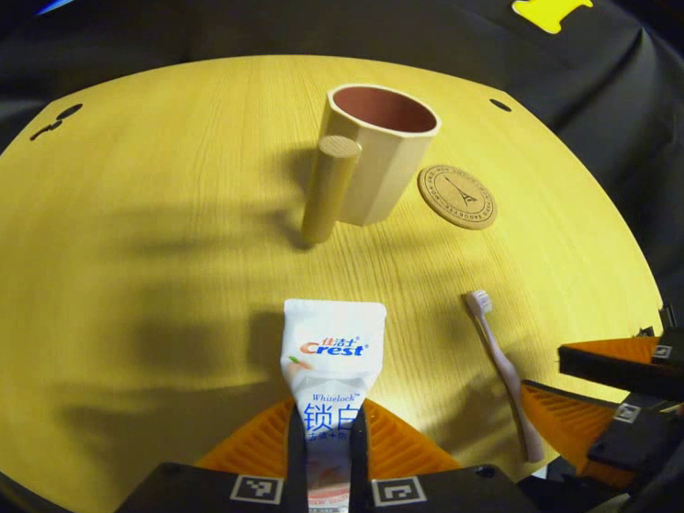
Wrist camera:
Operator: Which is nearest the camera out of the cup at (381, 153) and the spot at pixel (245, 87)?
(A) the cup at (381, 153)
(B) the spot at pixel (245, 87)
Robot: (A) the cup at (381, 153)
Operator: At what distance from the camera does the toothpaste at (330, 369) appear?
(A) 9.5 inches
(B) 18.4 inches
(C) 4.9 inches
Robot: (C) 4.9 inches
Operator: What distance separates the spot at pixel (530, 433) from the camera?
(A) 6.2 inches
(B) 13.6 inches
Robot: (A) 6.2 inches
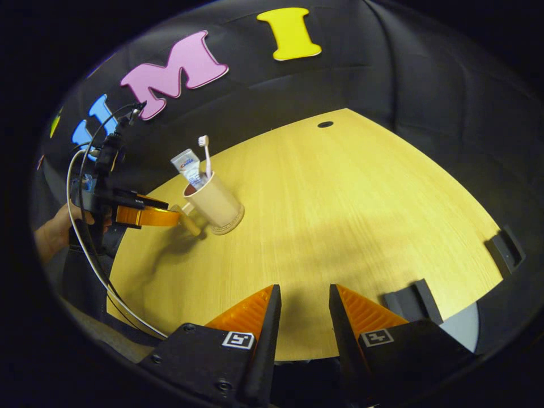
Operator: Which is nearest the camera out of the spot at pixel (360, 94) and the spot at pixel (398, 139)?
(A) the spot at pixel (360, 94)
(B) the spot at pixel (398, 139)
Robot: (B) the spot at pixel (398, 139)
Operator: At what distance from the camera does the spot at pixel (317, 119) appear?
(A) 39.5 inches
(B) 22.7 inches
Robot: (B) 22.7 inches
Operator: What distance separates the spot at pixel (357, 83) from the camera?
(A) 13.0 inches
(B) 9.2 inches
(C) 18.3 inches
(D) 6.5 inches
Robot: (C) 18.3 inches
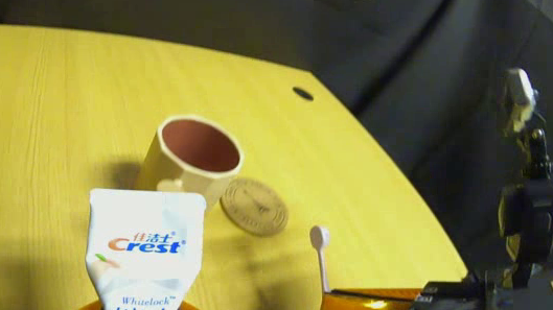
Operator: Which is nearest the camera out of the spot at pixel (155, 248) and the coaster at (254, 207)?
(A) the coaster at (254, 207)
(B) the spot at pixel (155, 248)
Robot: (B) the spot at pixel (155, 248)
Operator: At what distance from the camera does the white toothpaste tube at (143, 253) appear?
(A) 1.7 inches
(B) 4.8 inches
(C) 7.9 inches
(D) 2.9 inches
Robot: (B) 4.8 inches
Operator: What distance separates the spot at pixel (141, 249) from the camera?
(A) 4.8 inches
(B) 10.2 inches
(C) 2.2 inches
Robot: (A) 4.8 inches
